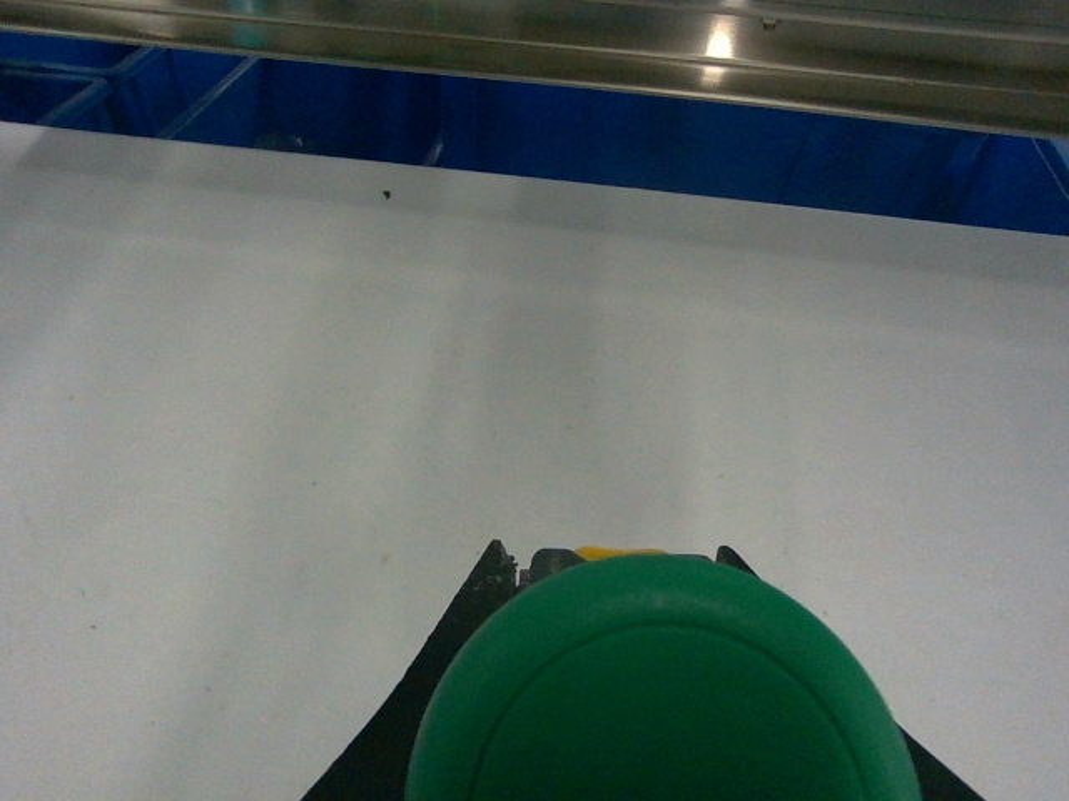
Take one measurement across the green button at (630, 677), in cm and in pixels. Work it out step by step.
True span ~ 4.2 cm
Opposite edges: (441, 677), (869, 677)
Span in pixels = 869 - 441 = 428 px
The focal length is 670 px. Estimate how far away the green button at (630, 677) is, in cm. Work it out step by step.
Distance = focal length * true span / span in pixels = 670 * 4.2 / 428 = 6.6 cm
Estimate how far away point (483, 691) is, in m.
0.062
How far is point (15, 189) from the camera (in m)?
0.353
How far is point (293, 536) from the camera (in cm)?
25.3
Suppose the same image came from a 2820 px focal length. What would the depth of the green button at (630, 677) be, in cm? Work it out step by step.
Distance = focal length * true span / span in pixels = 2820 * 4.2 / 428 = 27.7 cm
